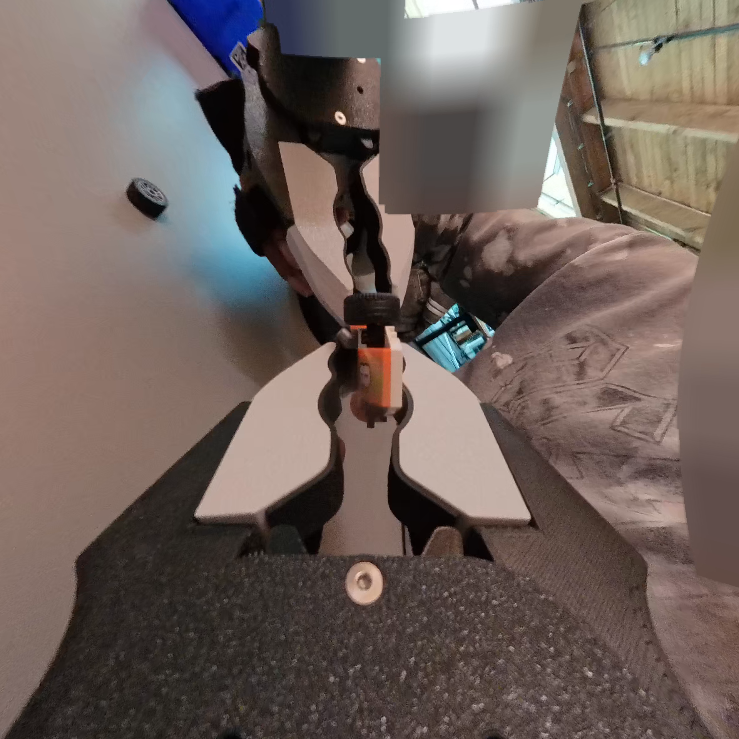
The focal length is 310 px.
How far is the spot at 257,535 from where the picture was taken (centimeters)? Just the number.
6.2
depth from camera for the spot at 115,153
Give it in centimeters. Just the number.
20.3
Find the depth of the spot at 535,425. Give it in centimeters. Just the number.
25.6
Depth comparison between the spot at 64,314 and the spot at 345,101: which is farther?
spot at 345,101
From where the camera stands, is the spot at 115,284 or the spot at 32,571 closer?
spot at 32,571
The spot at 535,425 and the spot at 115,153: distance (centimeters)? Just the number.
36.1
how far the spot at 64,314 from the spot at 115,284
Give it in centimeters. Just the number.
3.3
